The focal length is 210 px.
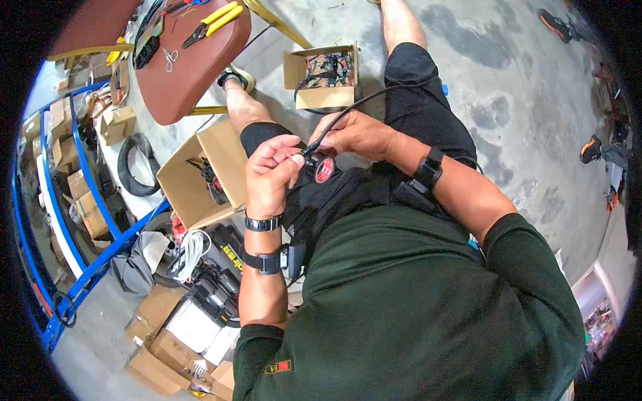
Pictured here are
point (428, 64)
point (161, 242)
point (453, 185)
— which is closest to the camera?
point (453, 185)

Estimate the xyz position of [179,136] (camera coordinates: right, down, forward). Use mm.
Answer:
(-849, -384, 983)

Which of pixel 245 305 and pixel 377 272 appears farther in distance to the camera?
pixel 245 305

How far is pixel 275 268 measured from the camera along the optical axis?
1.063 feet

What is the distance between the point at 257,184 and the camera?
10.96 inches

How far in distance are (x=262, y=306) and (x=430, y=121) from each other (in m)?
0.449

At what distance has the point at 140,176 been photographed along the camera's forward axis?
3.554ft

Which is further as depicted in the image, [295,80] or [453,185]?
[295,80]

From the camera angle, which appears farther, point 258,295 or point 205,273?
point 205,273

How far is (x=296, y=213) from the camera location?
471mm

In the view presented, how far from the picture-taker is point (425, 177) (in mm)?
282

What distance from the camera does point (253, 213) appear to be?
0.293m

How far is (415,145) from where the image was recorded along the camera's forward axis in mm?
281

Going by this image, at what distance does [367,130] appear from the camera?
0.940 feet

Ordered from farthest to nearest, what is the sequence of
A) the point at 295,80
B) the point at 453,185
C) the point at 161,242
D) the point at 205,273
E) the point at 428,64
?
1. the point at 161,242
2. the point at 205,273
3. the point at 295,80
4. the point at 428,64
5. the point at 453,185

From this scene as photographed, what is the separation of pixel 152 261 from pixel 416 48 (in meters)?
1.701

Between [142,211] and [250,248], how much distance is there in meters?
1.372

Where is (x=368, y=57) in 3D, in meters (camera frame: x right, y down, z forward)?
(0.166, -0.512, 0.597)

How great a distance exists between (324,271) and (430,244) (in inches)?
5.95

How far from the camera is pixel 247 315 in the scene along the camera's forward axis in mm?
307

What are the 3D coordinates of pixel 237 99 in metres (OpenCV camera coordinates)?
(-0.275, -0.332, 0.583)

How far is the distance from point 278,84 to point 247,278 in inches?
29.01

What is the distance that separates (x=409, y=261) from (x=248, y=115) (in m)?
0.571
